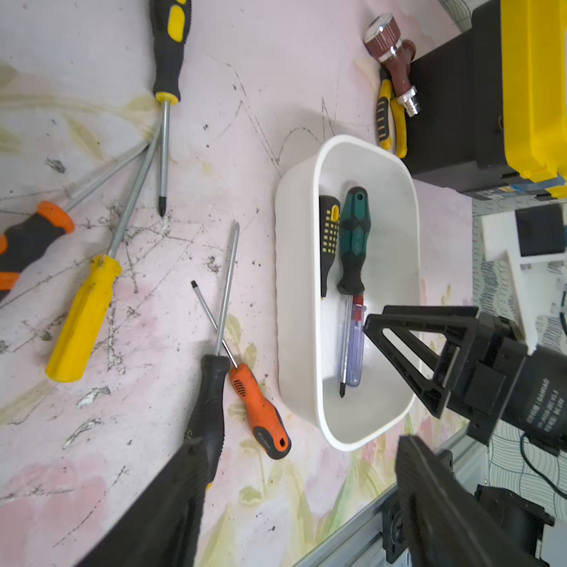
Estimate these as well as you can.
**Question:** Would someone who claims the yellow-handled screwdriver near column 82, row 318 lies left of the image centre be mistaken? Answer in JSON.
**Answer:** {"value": "no"}

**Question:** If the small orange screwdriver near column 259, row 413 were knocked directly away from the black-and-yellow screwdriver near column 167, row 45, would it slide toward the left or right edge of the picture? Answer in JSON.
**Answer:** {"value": "right"}

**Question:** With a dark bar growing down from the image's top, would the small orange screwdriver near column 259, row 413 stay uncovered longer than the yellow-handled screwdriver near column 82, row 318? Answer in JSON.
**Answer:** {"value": "yes"}

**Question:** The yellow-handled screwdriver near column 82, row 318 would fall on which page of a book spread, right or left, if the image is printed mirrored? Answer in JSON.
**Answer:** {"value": "right"}

